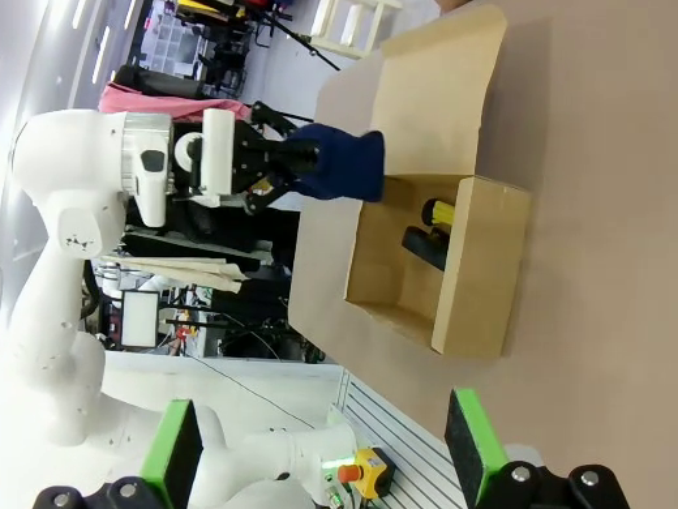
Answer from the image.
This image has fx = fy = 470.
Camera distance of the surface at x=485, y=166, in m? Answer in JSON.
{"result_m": 0.553}
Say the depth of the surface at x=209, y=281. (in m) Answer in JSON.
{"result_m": 2.020}
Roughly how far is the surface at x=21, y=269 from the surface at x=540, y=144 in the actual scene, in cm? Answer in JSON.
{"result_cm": 511.3}
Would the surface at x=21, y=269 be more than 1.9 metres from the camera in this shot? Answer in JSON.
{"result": true}
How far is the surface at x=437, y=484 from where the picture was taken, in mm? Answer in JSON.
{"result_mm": 737}
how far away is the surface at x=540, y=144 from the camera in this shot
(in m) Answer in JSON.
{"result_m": 0.472}
